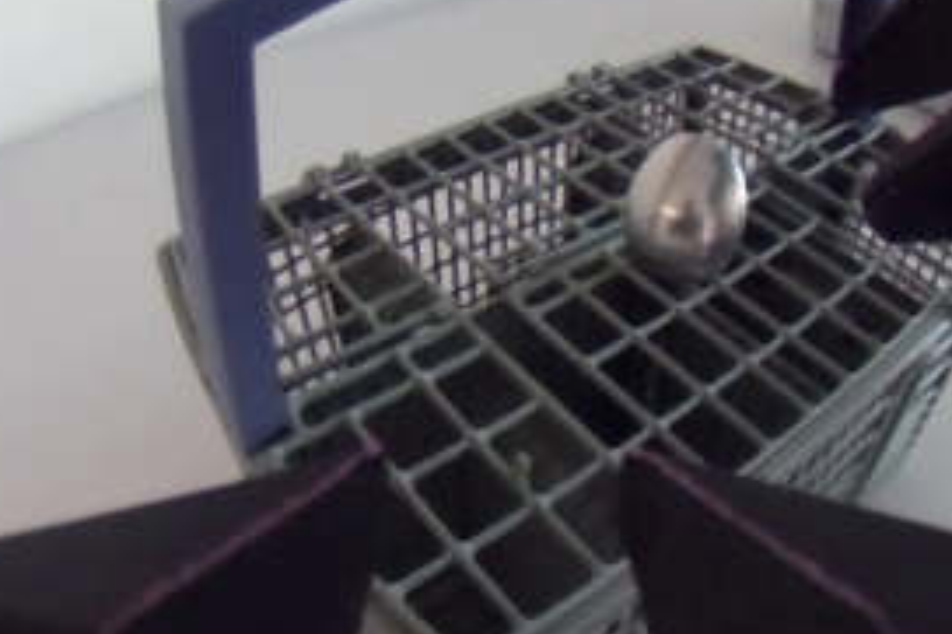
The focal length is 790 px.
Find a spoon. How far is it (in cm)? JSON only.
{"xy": [680, 197], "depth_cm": 18.1}
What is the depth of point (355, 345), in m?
0.171
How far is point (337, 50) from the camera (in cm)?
58.3
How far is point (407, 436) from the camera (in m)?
0.157
